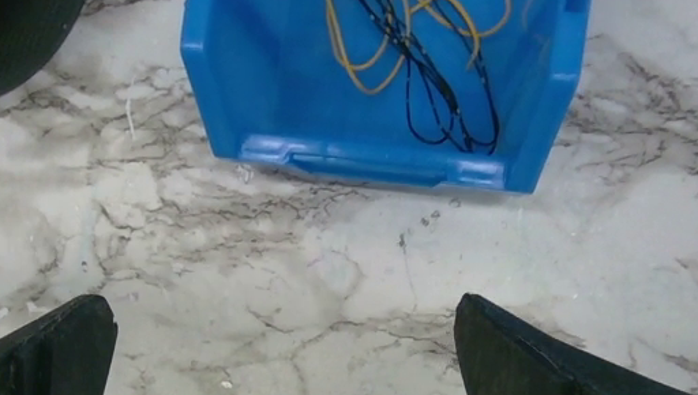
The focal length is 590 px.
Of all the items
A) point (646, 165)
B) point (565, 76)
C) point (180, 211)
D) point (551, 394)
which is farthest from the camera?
point (180, 211)

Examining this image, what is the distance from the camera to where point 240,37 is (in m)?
0.271

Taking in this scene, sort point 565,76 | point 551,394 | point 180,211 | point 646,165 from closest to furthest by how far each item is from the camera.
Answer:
point 551,394 → point 565,76 → point 646,165 → point 180,211

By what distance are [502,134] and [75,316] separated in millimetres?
244

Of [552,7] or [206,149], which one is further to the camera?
[206,149]

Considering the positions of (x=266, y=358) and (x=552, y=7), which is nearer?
(x=552, y=7)

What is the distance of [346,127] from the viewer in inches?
13.16

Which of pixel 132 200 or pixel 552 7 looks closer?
pixel 552 7

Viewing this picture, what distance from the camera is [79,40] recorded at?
35.9cm

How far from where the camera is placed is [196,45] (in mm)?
233

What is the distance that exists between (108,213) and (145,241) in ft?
0.098

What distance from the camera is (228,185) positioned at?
34.4 cm

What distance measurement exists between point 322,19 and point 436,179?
118 millimetres

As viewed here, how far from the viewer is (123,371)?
344mm

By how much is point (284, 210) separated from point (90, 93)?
0.142m

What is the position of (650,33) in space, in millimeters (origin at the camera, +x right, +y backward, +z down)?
(158, -328, -86)

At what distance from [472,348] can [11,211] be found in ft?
1.079

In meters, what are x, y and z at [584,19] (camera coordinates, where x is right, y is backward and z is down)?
(0.083, -0.220, -0.063)

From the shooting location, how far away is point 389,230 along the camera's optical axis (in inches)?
13.15

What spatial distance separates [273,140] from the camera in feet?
0.933

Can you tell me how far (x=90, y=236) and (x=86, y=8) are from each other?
14.1cm

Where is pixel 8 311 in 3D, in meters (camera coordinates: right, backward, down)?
(-0.216, -0.353, 0.072)

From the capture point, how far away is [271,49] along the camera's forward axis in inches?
12.71
